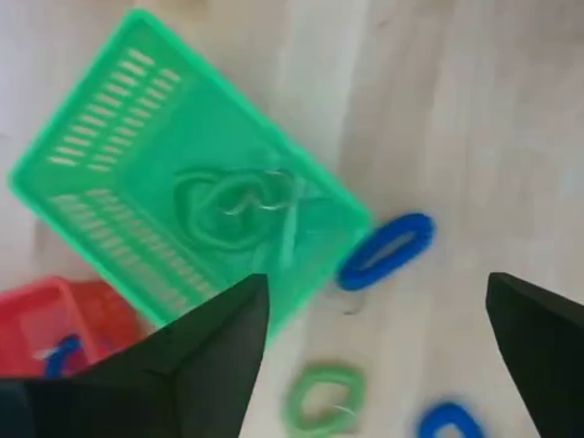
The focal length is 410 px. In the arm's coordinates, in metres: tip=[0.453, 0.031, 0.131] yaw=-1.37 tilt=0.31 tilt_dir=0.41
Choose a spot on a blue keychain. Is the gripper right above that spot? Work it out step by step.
Blue keychain: pixel (360, 276)
Spot straight below the gripper: (370, 239)
Gap right in the image ≈ -0.006 m
Gap up in the image ≈ -0.021 m
Image right, in the arm's axes = (cos(yaw), sin(yaw)) = (cos(-1.37), sin(-1.37)) = (0.199, -0.980)
Image up, in the arm's axes = (-sin(yaw), cos(yaw)) = (0.980, 0.199)
Move = gap right × image right + gap up × image up = -0.006 × (0.199, -0.980) + (-0.021) × (0.980, 0.199) = (-0.022, 0.002) m
Target = tip + move = (0.453, 0.031) + (-0.022, 0.002) = (0.431, 0.033) m
Length of the move = √((-0.022)² + 0.002²) = 0.022 m
Lined up (within 0.02 m)? 0.022 ≥ 0.02, so no
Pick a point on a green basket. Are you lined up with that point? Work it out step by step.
Green basket: pixel (192, 203)
Spot straight below the gripper: (370, 239)
Gap right in the image ≈ -0.110 m
Gap up in the image ≈ 0.021 m
Image right, in the arm's axes = (cos(yaw), sin(yaw)) = (cos(-1.37), sin(-1.37)) = (0.199, -0.980)
Image up, in the arm's axes = (-sin(yaw), cos(yaw)) = (0.980, 0.199)
Move = gap right × image right + gap up × image up = -0.110 × (0.199, -0.980) + 0.021 × (0.980, 0.199) = (-0.001, 0.112) m
Target = tip + move = (0.453, 0.031) + (-0.001, 0.112) = (0.452, 0.143) m
Length of the move = √((-0.001)² + 0.112²) = 0.112 m
Lined up (within 0.02 m)? 0.112 ≥ 0.02, so no
